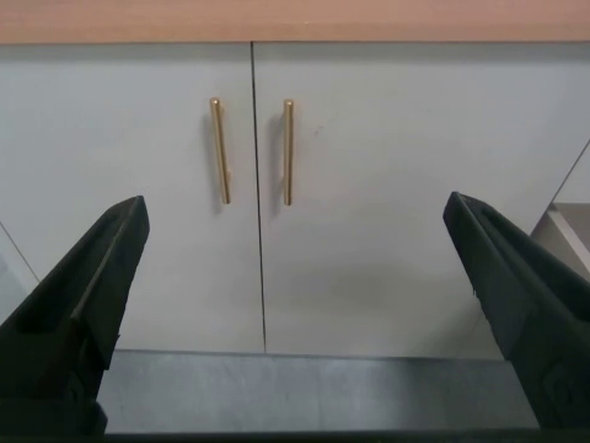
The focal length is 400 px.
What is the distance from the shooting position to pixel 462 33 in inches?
15.80

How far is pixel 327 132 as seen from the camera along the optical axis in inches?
18.97

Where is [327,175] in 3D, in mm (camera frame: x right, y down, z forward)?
(42, -61, 531)

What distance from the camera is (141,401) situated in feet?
2.971

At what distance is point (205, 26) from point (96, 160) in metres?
0.233

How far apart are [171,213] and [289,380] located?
0.578 metres

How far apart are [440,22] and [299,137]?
18.9cm

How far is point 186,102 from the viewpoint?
446 millimetres

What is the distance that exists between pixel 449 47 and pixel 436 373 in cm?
80.7

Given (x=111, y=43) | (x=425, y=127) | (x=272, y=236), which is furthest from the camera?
(x=272, y=236)

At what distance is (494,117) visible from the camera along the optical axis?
18.71 inches

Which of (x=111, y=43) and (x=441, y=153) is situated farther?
(x=441, y=153)

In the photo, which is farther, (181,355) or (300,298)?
(181,355)

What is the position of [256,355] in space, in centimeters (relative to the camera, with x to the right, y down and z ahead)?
(-9.9, 33.7, 100.1)

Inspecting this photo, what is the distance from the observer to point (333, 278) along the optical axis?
0.693 m

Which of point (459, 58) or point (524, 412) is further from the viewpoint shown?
point (524, 412)

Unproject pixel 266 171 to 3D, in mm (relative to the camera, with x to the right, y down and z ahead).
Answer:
(-39, -65, 524)

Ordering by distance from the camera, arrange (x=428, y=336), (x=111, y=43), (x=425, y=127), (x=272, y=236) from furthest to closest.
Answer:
(x=428, y=336) → (x=272, y=236) → (x=425, y=127) → (x=111, y=43)

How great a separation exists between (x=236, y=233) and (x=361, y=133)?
243 millimetres

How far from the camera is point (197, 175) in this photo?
1.726 feet

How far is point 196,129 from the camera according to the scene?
0.473 m

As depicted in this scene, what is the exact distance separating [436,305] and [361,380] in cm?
32.3

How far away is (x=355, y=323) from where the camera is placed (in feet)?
2.611
